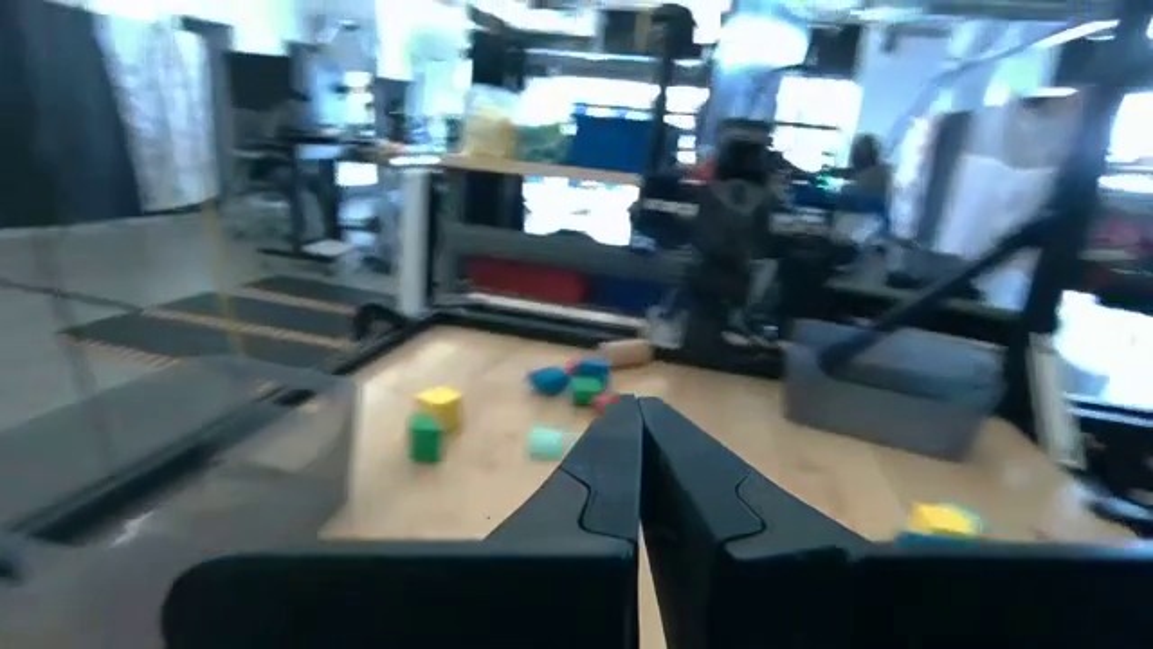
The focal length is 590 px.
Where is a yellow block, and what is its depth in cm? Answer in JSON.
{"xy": [934, 520], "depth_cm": 42.9}
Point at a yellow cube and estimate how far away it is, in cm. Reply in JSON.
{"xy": [438, 402], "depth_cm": 50.7}
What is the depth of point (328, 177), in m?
3.704
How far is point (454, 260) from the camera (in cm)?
322.7
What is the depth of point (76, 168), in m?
3.326
